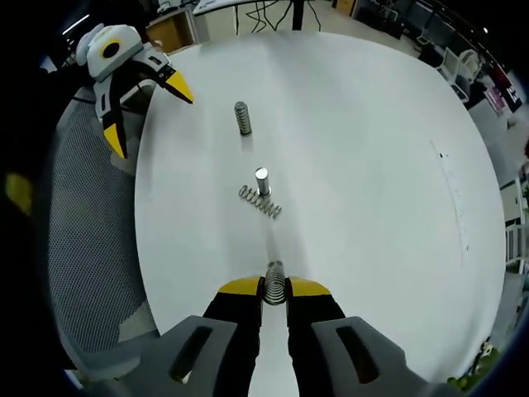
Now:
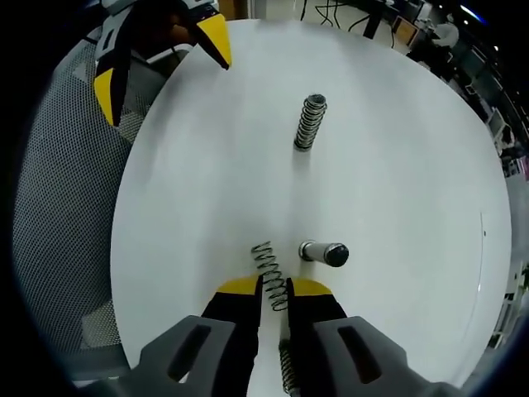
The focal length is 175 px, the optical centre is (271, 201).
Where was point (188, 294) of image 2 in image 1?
[198, 246]
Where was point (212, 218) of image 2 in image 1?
[202, 191]
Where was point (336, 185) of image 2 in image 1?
[273, 150]
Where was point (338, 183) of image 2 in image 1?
[273, 148]
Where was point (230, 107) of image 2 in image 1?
[195, 124]
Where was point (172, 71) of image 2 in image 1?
[146, 109]
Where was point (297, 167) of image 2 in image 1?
[245, 147]
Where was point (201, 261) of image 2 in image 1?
[201, 220]
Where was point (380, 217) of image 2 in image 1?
[310, 161]
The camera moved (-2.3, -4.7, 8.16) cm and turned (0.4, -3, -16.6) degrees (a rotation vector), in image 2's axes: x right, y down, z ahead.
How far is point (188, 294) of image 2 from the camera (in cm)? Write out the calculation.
Match in image 1: (198, 246)
Lens distortion: too large to triangulate
Estimated depth ~ 11.7 cm
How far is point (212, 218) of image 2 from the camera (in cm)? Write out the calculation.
Match in image 1: (202, 191)
Lens distortion: small
With the camera's turn undone = (202, 191) rotated by (-0.4, 3, 16.6) degrees = (218, 175)
Disparity in y = 175 - 218 = -43 px
Pixels from centre = 175 - 201 = -26 px
Depth = (focal length * move down - pixels from centre * move ahead) / disparity = (175 * (-4.7) - (-26) * 8.16) / (-43) = (-822.5 - (-212.16)) / (-43) = -610.34 / (-43) = 14.2 cm
